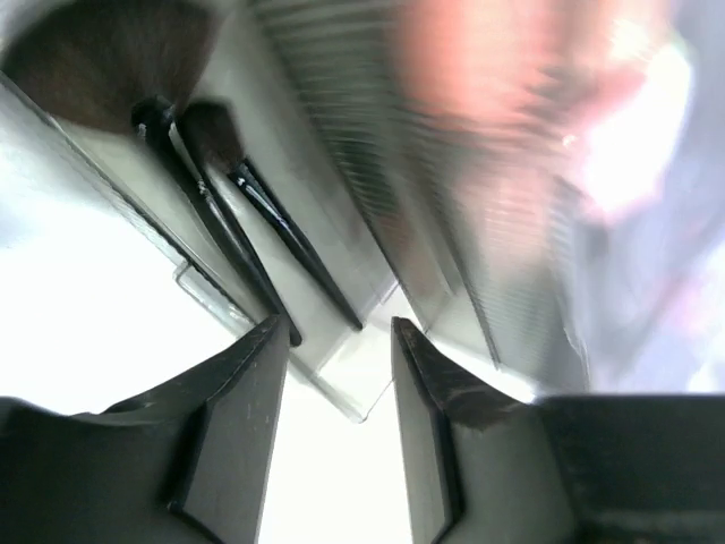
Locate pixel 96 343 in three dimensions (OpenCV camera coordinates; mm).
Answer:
(-118, 31, 203)

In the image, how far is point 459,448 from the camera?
0.061 metres

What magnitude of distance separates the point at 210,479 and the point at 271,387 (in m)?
0.055

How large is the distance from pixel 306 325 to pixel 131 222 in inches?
4.95

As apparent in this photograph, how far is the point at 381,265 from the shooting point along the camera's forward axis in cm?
32.2

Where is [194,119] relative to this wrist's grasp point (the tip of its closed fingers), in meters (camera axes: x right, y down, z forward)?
(-0.064, -0.085, 0.044)

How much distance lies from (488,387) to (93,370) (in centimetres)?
19.0

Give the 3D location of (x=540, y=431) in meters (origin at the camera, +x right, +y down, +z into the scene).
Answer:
(0.017, 0.014, 0.041)

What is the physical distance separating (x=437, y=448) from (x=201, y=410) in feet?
0.136

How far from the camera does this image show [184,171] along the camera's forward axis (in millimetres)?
204

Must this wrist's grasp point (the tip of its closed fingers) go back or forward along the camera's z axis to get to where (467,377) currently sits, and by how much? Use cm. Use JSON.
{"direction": "back", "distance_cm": 5.7}

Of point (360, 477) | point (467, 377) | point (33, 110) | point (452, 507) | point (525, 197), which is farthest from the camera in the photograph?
point (360, 477)

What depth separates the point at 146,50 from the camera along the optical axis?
0.557 ft

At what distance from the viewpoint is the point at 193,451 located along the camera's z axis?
0.238ft

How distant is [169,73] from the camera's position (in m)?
0.179

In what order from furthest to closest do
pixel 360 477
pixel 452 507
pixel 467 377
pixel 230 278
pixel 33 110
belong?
1. pixel 360 477
2. pixel 230 278
3. pixel 33 110
4. pixel 467 377
5. pixel 452 507

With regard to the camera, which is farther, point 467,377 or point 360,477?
point 360,477

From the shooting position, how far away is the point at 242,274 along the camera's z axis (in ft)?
0.786

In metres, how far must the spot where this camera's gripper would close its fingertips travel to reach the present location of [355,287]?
0.160

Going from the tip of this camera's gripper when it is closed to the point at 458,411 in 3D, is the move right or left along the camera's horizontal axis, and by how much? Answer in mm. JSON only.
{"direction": "right", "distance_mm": 22}

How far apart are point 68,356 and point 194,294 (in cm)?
6.2

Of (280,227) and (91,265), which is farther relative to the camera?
(280,227)

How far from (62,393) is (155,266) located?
0.070 metres

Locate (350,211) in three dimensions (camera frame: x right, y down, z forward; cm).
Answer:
(-0.2, -4.2, 28.6)

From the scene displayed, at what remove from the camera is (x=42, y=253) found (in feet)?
0.588

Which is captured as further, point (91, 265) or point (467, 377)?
point (91, 265)

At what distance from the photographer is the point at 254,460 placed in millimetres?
114
